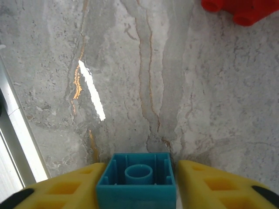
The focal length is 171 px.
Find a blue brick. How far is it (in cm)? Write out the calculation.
Position in the image: (135, 186)
Edges: (99, 180), (174, 180)
Apparent size = 174 - 99 = 75 px
True size: about 3.1 cm
Depth = focal length * true size / apparent size = 171 * 3.1 / 75 = 7.1 cm
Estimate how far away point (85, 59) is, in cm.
9.1
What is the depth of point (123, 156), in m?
0.09
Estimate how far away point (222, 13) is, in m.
0.08
